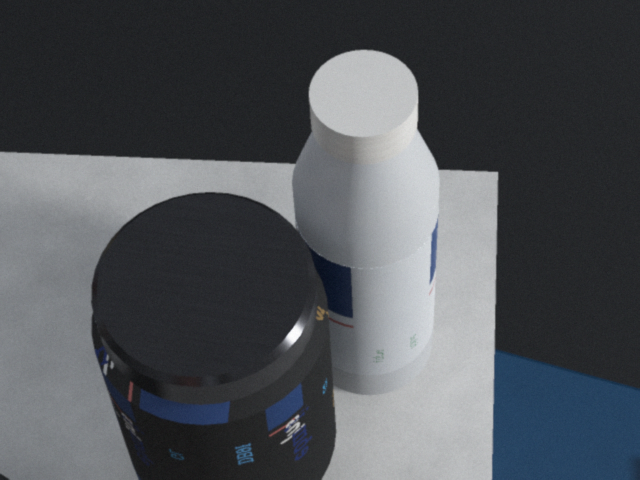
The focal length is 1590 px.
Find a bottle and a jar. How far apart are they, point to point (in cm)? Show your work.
Bottle: pixel (370, 219), depth ≈ 45.7 cm
Jar: pixel (215, 342), depth ≈ 44.0 cm
Offset in the image plane ≈ 5.5 cm
Depth offset = 45.7 − 44.0 = 1.7 cm
Distance = √(offset in the image plane² + depth offset²) = √(5.5² + 1.7²) = 5.8 cm
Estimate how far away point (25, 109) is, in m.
1.135
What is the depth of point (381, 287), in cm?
48.5
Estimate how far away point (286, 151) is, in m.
1.068
